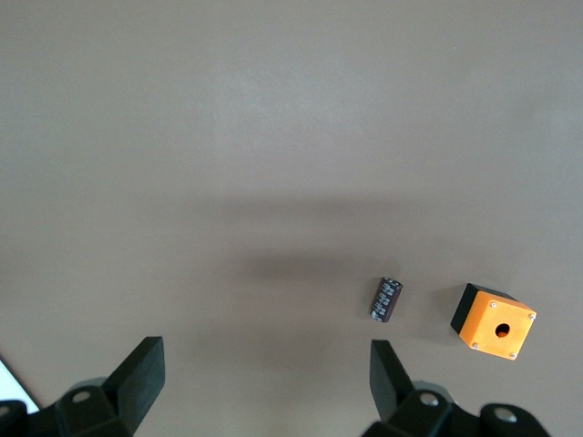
How far does the camera sit from the surface at (236, 253)? Roughly is fine.
Answer:
53 cm.
Need depth of the orange box at (496, 323) from the camera. Roughly is fine.
Answer:
49 cm.
Determine the distance from the orange box at (496, 323) to the surface at (236, 253). Roughly is fine.
Answer:
38 cm.
Estimate the real-world distance between the surface at (374, 354) and the surface at (81, 360). Roughly is fine.
Answer:
59 cm.
What's the distance from my viewpoint to the surface at (403, 254)? Roughly is fine.
Answer:
53 cm.
